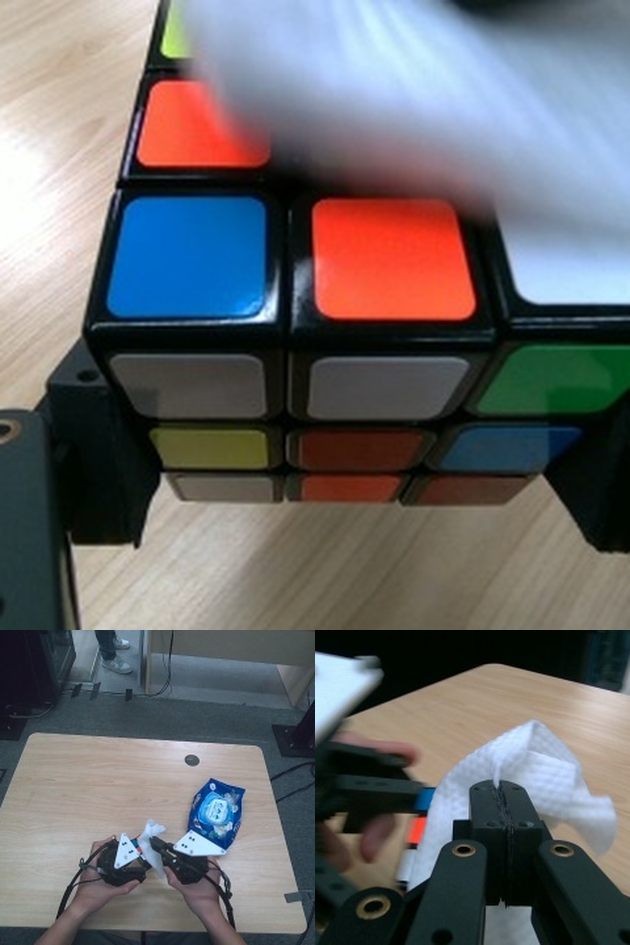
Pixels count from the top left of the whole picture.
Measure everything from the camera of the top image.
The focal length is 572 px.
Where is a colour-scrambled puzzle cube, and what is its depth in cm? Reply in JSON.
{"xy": [382, 264], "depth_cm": 6.4}
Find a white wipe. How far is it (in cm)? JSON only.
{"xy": [537, 130], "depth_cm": 6.1}
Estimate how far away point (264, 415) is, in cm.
7.4
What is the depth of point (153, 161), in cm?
7.0
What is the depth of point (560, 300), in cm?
6.1
